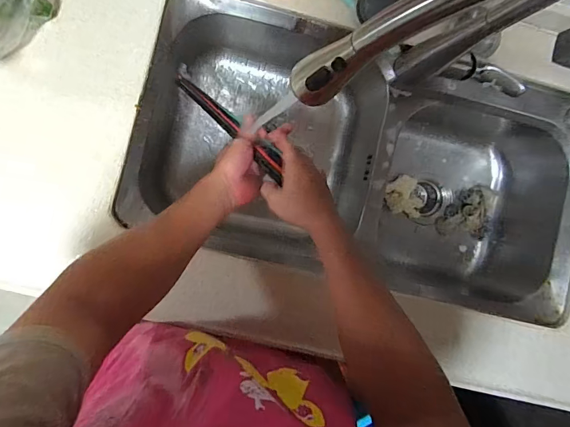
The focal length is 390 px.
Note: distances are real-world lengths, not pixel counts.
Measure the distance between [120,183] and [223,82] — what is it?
331 mm

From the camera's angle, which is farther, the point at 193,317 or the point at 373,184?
the point at 373,184

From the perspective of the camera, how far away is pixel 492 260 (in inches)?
32.74

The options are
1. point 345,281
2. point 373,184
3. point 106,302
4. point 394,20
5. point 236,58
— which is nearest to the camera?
point 394,20

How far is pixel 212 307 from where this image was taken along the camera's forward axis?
594 millimetres

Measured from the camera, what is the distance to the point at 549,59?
25.79 inches

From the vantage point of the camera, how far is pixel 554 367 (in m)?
0.711

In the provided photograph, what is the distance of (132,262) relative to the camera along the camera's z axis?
386 mm

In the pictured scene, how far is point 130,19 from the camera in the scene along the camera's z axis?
1.767ft

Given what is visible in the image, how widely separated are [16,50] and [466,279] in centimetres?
90.4

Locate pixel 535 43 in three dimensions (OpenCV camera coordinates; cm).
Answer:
(42.6, -29.3, 66.1)

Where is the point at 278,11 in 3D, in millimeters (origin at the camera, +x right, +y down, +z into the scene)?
(-11, -331, 599)

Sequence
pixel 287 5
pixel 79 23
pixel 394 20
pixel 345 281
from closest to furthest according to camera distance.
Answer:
pixel 394 20 → pixel 345 281 → pixel 79 23 → pixel 287 5

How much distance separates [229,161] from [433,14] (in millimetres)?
326

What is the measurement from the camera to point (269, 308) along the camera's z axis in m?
0.611

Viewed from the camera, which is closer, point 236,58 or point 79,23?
point 79,23

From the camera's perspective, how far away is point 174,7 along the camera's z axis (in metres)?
0.560

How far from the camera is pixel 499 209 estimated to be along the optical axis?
84.2cm

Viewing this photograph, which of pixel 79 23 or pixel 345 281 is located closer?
pixel 345 281

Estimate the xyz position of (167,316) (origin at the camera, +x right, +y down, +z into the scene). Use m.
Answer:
(-0.174, 0.149, 0.580)

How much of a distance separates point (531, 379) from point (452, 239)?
0.921 feet

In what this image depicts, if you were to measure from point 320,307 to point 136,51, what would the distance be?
477 millimetres

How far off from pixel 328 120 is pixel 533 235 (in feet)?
1.453
